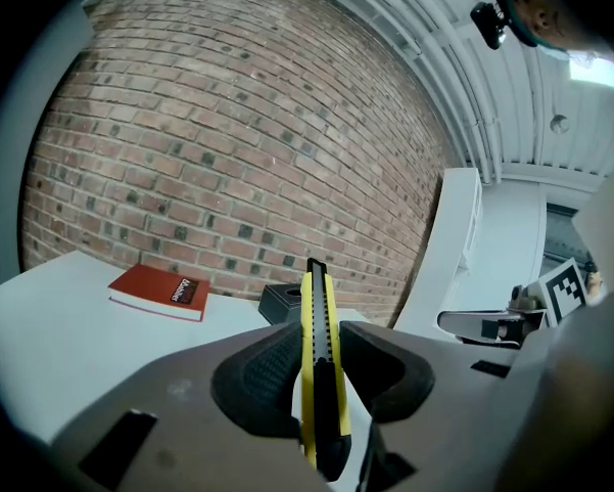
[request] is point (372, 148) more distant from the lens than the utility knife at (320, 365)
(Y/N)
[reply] Y
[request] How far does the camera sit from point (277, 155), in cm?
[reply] approx. 45.8 cm
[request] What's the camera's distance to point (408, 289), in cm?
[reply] approx. 104.1 cm
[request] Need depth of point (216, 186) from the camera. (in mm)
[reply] approx. 404 mm
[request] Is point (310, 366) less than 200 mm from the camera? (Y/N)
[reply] Y
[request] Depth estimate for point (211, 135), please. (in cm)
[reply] approx. 35.9 cm
